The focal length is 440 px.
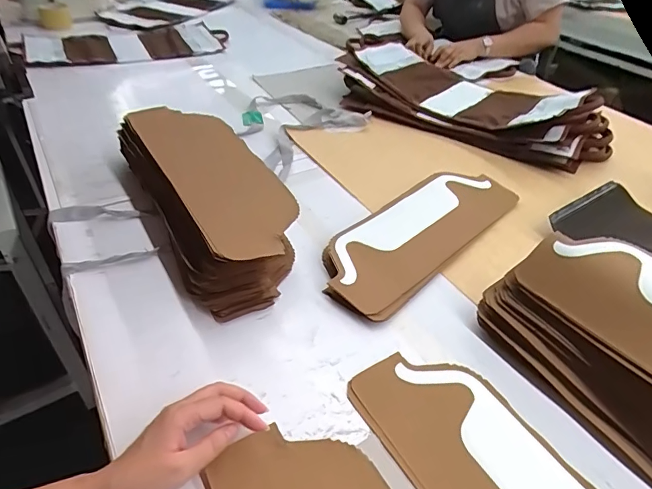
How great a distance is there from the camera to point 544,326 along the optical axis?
0.498 m

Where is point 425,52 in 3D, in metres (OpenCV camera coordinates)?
(0.299, -0.579, 1.330)

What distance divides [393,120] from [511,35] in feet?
1.920

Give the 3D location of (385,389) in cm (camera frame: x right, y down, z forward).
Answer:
(6.6, 16.0, 48.5)

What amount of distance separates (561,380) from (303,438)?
28.3 cm

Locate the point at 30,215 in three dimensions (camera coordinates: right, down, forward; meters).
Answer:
(-0.972, -0.094, 1.453)

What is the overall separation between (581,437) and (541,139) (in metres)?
0.600

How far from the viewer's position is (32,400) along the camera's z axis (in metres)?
1.030

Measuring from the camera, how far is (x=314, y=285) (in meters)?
0.607

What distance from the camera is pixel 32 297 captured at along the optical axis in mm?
901

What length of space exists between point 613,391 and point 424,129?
679 mm

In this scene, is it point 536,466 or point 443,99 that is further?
point 443,99

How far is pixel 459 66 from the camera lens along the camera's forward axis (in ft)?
4.151

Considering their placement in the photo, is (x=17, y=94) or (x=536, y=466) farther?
(x=17, y=94)

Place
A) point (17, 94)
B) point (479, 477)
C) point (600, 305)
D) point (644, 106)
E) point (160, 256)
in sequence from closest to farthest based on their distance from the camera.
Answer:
point (479, 477) < point (600, 305) < point (160, 256) < point (17, 94) < point (644, 106)

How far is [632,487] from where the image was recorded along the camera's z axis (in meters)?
0.416

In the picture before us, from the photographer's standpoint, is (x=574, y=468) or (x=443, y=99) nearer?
(x=574, y=468)

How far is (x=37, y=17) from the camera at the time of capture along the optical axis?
3.837 ft

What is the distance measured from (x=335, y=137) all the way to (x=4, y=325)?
3.085 feet

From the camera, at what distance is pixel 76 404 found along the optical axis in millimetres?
1069

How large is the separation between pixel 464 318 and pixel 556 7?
1.140 m

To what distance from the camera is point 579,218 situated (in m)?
0.732

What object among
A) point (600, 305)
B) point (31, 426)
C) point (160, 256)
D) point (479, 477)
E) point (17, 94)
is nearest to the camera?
point (479, 477)
